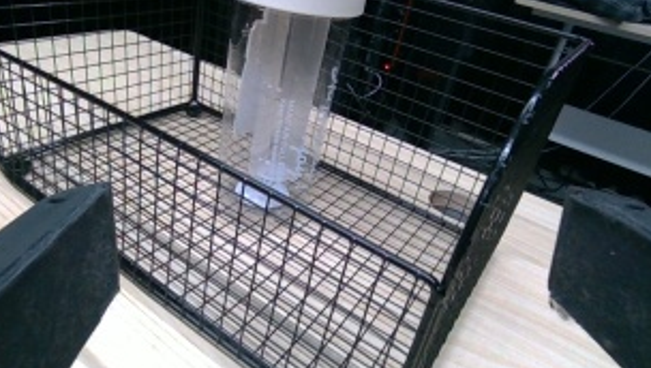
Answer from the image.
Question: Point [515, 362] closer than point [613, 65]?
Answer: Yes

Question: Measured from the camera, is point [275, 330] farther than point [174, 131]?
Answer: No

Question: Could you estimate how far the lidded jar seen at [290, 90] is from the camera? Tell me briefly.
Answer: Depth: 27.6 cm.

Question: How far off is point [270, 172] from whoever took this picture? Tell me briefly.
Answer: Point [270, 172] sits about 30.7 cm away.

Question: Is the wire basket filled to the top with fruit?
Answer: No, it isn't.

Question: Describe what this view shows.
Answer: A black wire mesh basket sits on a pale wooden surface, with a clear, white-topped container standing upright inside it. Two dark gripper fingers show at the left and right edges, and the background is mostly dark with a small red light.

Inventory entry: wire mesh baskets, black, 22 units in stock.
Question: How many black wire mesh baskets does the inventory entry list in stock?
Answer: 22 units

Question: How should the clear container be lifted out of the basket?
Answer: Grip it gently and lift it straight up, clear of the wire sides.

